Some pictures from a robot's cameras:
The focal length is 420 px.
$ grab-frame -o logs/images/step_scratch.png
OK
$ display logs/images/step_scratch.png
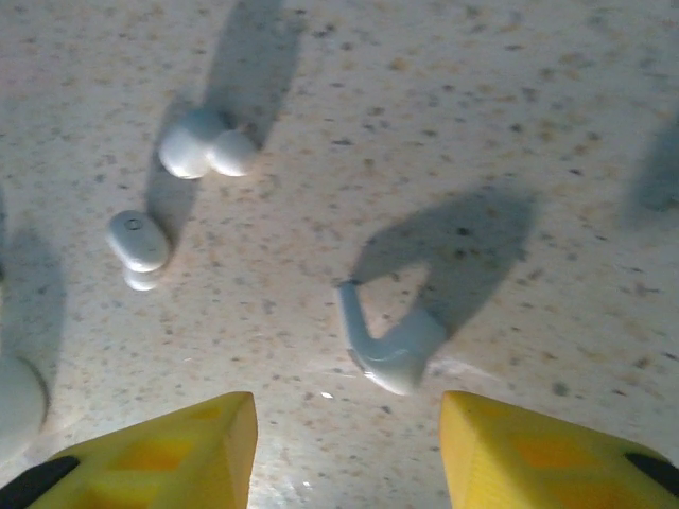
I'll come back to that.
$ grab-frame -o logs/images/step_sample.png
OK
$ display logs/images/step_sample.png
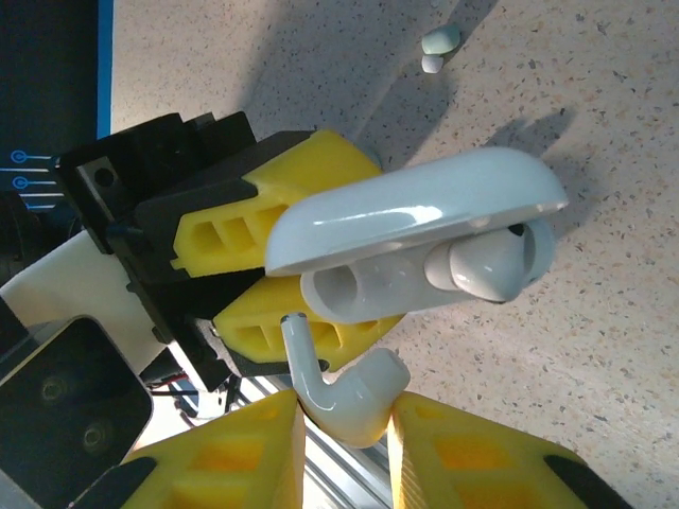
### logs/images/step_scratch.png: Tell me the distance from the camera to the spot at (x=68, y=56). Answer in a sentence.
Its depth is about 142 millimeters.

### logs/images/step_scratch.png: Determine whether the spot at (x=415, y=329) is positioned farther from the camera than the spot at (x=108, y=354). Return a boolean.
false

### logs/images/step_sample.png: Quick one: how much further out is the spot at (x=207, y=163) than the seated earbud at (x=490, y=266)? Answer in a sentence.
The spot at (x=207, y=163) is farther by 67 millimeters.

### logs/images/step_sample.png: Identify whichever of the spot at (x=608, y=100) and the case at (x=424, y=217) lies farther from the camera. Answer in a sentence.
The more distant is the spot at (x=608, y=100).

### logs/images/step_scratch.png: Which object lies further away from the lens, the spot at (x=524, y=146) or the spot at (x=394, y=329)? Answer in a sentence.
The spot at (x=394, y=329) is the farther one.

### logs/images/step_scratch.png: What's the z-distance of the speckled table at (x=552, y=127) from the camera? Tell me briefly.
About 87 millimeters.

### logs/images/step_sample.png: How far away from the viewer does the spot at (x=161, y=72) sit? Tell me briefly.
Roughly 450 millimeters from the viewpoint.

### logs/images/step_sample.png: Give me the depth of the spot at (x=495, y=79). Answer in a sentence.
That's 223 millimeters.

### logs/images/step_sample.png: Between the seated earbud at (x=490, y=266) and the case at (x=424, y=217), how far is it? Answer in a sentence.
The distance is about 21 millimeters.

